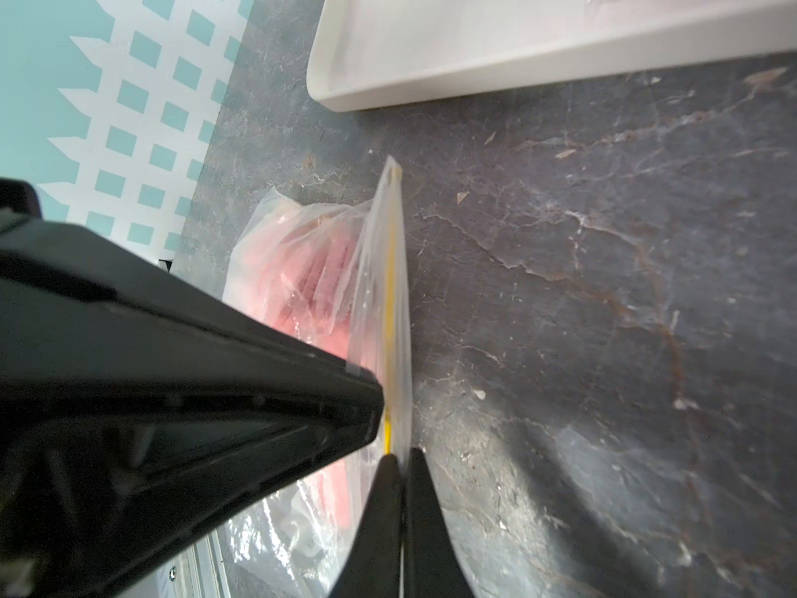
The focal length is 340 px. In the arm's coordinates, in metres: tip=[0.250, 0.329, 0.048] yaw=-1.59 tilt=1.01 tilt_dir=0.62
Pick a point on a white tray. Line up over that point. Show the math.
White tray: at (394, 51)
Spot straight below the gripper: (472, 462)
Gap right in the image ≈ -0.035 m
Gap up in the image ≈ 0.199 m
Image right, in the arm's axes = (cos(yaw), sin(yaw)) = (cos(-1.59), sin(-1.59)) = (-0.019, -1.000)
Image up, in the arm's axes = (-sin(yaw), cos(yaw)) = (1.000, -0.019)
Move = gap right * image right + gap up * image up = -0.035 * (-0.019, -1.000) + 0.199 * (1.000, -0.019) = (0.200, 0.031) m
New position = tip + move = (0.250, 0.329) + (0.200, 0.031) = (0.450, 0.360) m
Length of the move = sqrt(0.200^2 + 0.031^2) = 0.202 m
Lined up before moving (within 0.02 m)? 0.202 >= 0.02, so no
